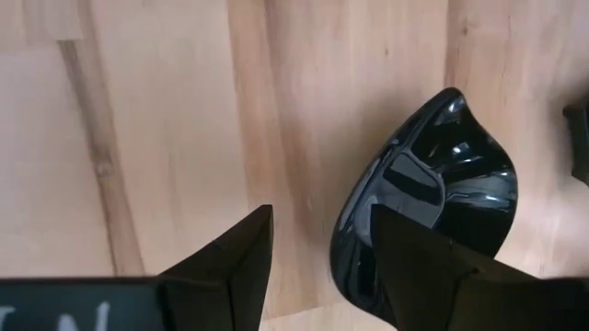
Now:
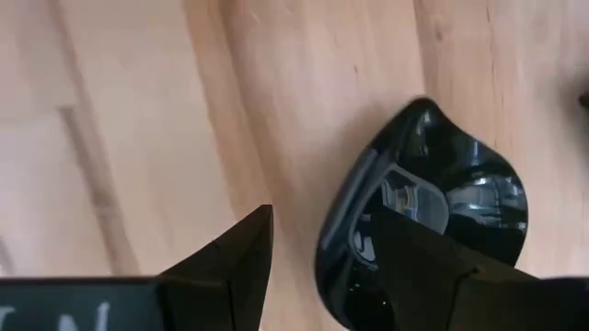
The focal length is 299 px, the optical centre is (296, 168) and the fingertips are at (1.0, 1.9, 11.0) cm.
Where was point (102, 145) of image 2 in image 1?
[107, 90]
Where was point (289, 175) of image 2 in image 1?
[307, 149]
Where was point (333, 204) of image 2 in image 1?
[356, 183]
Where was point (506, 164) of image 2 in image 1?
[508, 161]
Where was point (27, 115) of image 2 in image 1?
[24, 48]
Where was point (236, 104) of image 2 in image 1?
[264, 68]
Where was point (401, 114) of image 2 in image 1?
[431, 102]
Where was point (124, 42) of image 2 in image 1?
out of view
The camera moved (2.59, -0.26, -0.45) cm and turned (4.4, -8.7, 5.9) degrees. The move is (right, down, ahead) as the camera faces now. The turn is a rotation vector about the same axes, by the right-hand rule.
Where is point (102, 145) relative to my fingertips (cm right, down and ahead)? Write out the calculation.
Same point in image 1: (107, 90)
Lens distortion: small
With the camera's turn undone = (107, 90) rotated by (-4.4, 8.7, -5.9) degrees = (162, 135)
Disparity in x = 162 - 102 = 60 px
Pixels from centre = 162 - 296 = -134 px
Depth = (focal length * move right - pixels from centre * move ahead) / disparity = (299 * 2.59 - (-134) * (-0.45)) / 60 = (774.41 - 60.3) / 60 = 714.11 / 60 = 11.9 cm
Right of the camera = (x - centre x) * depth / focal length = (102 - 296) * 11.9 / 299 = -7.7 cm
Down from the camera = (y - centre y) * depth / focal length = (145 - 168) * 11.9 / 299 = -0.9 cm
Offset = (right, down, depth) - fingertips = (-7.7, -0.9, 11.9) - (1.0, 1.9, 11.0) = (-8.7, -2.8, 0.9) cm
If I closed now, would that point be between the fingertips? no
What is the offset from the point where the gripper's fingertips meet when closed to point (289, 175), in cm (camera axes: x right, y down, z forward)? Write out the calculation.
Same point in image 1: (307, 149)
Lens distortion: small
With the camera's turn undone = (307, 149) rotated by (-4.4, 8.7, -5.9) degrees = (352, 168)
Disparity in x = 352 - 289 = 63 px
Pixels from centre = 352 - 296 = 56 px
Depth = (focal length * move right - pixels from centre * move ahead) / disparity = (299 * 2.59 - 56 * (-0.45)) / 63 = (774.41 - (-25.2)) / 63 = 799.61 / 63 = 12.7 cm
Right of the camera = (x - centre x) * depth / focal length = (289 - 296) * 12.7 / 299 = -0.3 cm
Down from the camera = (y - centre y) * depth / focal length = (175 - 168) * 12.7 / 299 = 0.3 cm
Offset = (right, down, depth) - fingertips = (-0.3, 0.3, 12.7) - (1.0, 1.9, 11.0) = (-1.3, -1.6, 1.7) cm
If I closed now, would that point be between the fingertips? no
